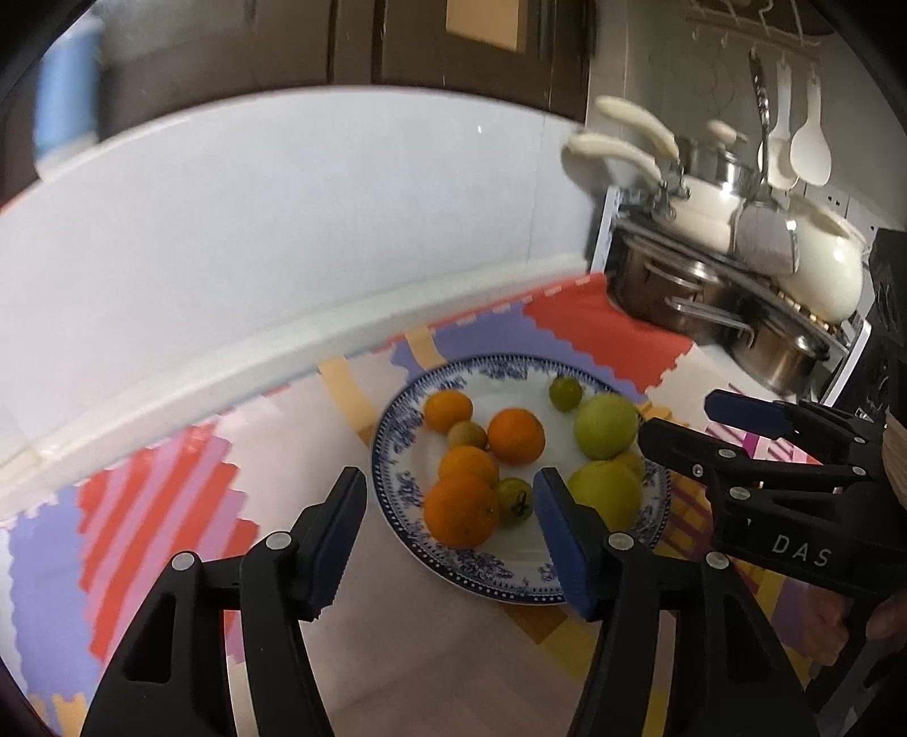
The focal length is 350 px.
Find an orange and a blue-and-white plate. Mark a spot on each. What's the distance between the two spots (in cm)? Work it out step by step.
Orange: at (461, 513), depth ≈ 16.5 cm
Blue-and-white plate: at (511, 569), depth ≈ 17.2 cm
Offset across the image ≈ 4.8 cm
Depth offset = 17.2 - 16.5 = 0.7 cm
Distance = sqrt(offset across the image^2 + depth offset^2) = sqrt(4.8^2 + 0.7^2) = 4.9 cm
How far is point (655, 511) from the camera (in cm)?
19.6
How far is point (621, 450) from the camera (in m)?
0.23
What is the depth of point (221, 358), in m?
0.24
